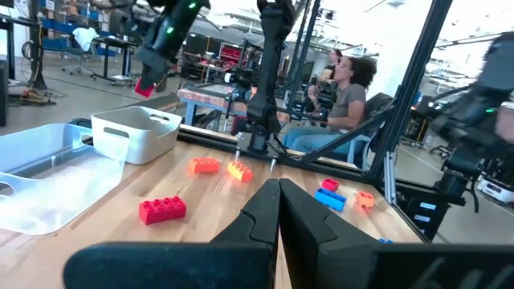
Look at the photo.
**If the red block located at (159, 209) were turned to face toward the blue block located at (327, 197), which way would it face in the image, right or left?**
right

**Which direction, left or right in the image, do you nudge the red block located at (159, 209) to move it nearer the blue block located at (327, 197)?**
right

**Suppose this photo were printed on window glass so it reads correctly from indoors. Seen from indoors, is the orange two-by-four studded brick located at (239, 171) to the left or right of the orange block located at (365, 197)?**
left

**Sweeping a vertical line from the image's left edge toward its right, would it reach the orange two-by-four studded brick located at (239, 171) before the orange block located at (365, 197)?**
yes

